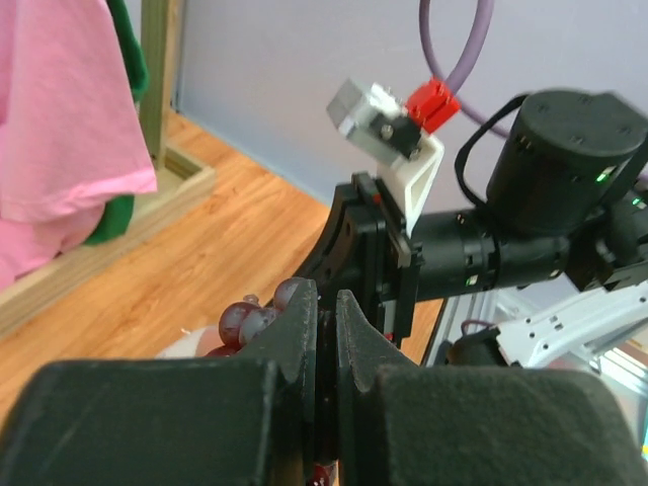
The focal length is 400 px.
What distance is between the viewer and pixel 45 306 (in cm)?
47.2

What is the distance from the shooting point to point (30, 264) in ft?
1.503

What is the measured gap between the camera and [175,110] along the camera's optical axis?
883 millimetres

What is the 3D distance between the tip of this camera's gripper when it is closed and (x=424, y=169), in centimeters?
8.9

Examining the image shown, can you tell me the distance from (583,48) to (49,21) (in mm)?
613

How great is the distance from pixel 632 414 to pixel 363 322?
815 mm

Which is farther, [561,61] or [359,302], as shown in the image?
[561,61]

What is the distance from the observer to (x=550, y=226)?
215 millimetres

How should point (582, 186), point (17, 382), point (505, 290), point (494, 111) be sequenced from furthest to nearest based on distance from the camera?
point (505, 290)
point (494, 111)
point (17, 382)
point (582, 186)

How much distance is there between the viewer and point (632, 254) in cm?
23.3

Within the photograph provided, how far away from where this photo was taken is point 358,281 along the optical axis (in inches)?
9.05

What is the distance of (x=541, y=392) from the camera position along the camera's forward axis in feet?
0.108

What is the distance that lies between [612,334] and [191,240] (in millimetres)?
736

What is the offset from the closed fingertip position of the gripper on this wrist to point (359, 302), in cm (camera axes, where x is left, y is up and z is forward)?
(-1.9, -1.5, 9.1)

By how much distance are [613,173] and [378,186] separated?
0.383 ft

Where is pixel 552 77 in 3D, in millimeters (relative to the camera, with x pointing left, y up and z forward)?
(-323, 246, 569)

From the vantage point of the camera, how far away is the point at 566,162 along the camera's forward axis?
18.4 centimetres

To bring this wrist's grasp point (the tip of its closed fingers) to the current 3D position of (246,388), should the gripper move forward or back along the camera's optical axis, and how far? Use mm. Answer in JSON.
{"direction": "back", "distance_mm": 116}

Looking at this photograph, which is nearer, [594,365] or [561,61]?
[561,61]

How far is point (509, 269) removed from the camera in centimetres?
23.7

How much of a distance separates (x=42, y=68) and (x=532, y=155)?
31.5 cm

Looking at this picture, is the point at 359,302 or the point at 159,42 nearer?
the point at 359,302

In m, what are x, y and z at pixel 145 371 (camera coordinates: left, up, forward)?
(0.016, -0.011, 0.034)

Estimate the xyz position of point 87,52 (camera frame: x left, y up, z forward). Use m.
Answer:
(0.168, 0.134, 0.270)

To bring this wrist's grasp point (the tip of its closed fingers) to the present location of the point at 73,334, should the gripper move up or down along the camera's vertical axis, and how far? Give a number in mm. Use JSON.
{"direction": "down", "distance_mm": 86}

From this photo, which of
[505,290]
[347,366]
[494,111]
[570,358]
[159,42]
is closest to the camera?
[347,366]

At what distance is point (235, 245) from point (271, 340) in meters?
0.566
